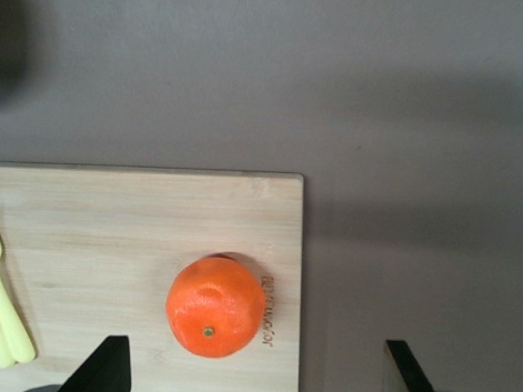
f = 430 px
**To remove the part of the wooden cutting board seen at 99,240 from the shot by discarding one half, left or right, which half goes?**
left

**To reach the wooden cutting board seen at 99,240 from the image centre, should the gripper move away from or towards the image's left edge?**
towards

